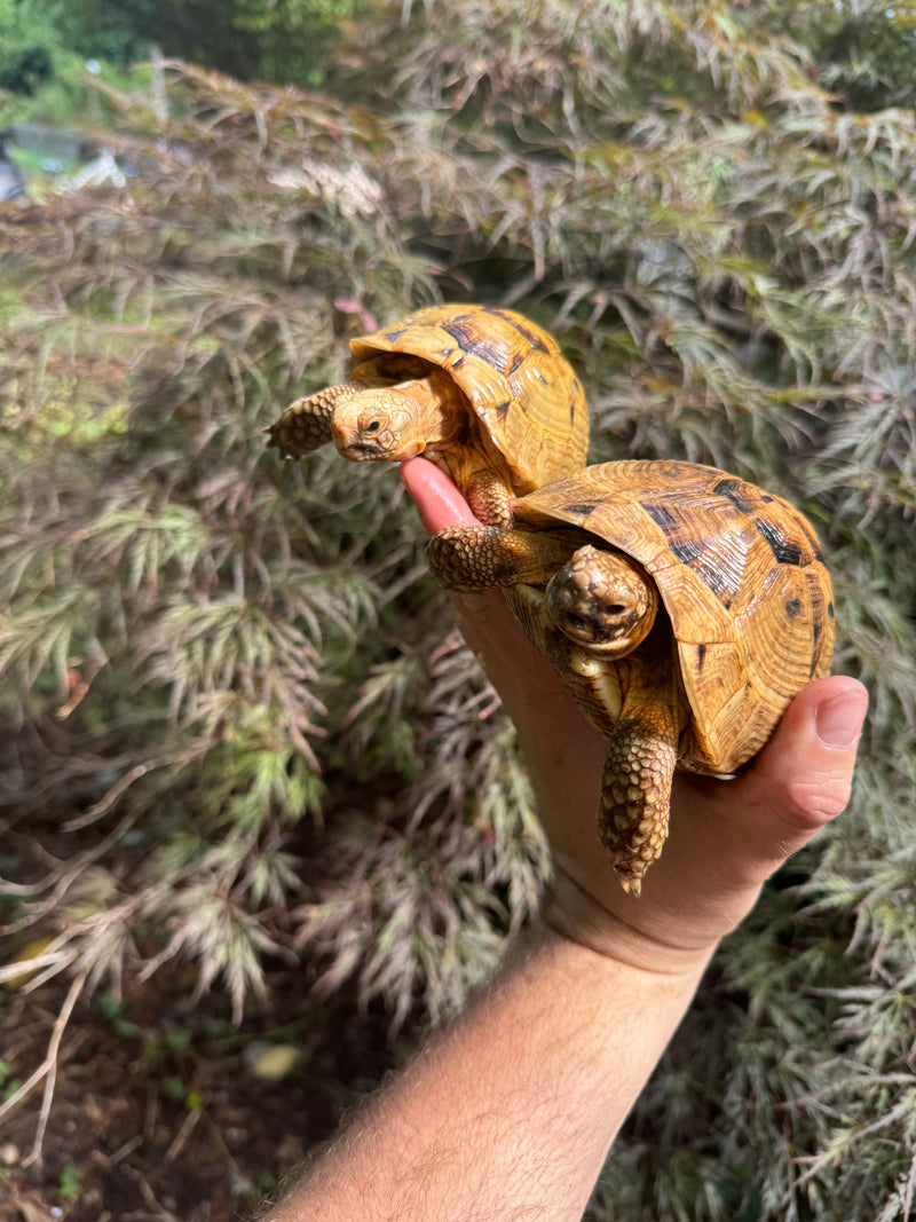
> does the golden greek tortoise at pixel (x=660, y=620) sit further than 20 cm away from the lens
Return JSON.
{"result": true}
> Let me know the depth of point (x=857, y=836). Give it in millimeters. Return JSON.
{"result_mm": 360}
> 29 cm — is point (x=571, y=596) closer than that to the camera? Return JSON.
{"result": true}
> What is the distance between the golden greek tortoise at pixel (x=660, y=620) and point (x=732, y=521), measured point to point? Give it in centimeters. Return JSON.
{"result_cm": 3.4}
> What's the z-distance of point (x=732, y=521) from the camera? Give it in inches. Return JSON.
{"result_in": 9.5}
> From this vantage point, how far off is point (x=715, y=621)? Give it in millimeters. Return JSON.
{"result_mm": 226}
